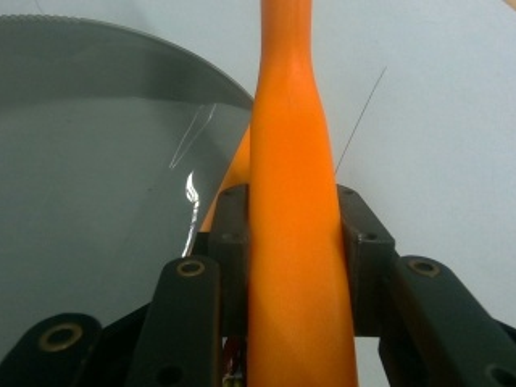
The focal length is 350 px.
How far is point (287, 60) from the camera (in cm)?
11.4
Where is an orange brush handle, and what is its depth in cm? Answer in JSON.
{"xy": [300, 336], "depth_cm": 7.1}
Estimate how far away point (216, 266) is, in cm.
7.2
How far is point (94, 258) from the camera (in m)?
0.139
